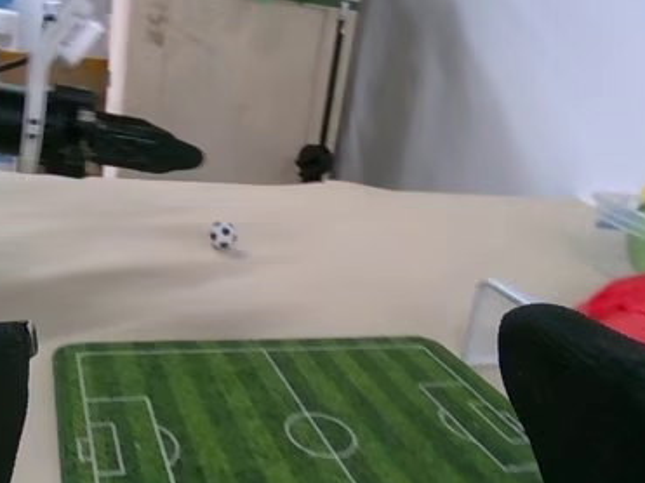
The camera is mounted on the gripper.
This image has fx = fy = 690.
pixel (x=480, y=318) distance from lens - 41.9 centimeters
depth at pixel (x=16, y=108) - 41.3 centimeters
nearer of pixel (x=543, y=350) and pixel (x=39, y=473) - pixel (x=543, y=350)
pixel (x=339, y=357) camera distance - 39.9 centimeters
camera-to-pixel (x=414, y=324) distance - 46.6 centimeters
